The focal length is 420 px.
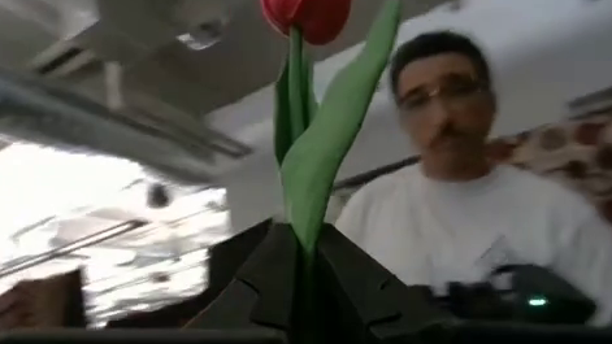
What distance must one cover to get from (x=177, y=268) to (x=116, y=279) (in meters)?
0.574

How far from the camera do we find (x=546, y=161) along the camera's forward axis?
1680mm

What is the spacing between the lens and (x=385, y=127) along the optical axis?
340.8 centimetres

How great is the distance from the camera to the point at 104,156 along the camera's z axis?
10.581 feet

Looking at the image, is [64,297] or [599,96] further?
[599,96]

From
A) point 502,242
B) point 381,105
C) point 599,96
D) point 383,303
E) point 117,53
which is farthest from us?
point 381,105

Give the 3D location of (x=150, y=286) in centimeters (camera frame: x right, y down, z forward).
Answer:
(-146.8, 107.6, 381.8)

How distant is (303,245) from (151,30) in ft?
7.666

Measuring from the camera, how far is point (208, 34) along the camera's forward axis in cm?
228.2

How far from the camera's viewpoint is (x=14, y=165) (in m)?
3.137

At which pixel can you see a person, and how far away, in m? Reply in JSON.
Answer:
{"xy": [458, 196], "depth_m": 0.810}

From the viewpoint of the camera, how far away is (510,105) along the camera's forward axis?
302.4 centimetres

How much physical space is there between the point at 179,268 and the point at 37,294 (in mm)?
1482

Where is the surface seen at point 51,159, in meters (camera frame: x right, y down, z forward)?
(-2.078, -0.106, 3.233)

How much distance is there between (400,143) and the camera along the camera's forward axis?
3.330m

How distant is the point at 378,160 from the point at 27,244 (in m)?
3.216

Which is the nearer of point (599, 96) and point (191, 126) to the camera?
point (599, 96)

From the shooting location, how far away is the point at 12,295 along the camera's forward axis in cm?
259.1
